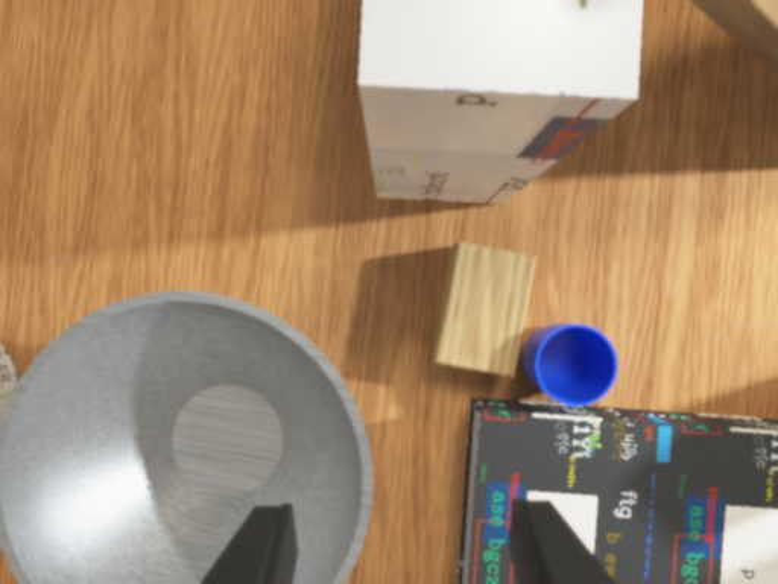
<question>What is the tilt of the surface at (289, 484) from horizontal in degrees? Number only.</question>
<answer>48</answer>
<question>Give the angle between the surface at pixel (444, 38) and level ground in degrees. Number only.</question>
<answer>0</answer>
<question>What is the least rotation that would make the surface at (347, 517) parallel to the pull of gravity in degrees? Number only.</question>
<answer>24</answer>
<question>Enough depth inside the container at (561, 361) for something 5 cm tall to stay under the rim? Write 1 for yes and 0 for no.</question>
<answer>0</answer>
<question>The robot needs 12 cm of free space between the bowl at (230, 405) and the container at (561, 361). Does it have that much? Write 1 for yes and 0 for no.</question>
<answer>0</answer>
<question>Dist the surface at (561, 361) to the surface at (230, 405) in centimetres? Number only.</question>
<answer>15</answer>
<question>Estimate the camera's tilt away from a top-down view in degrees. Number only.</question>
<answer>0</answer>
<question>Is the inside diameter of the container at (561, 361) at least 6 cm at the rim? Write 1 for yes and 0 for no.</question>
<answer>0</answer>
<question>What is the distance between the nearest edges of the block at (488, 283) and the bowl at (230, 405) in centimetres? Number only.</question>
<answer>4</answer>
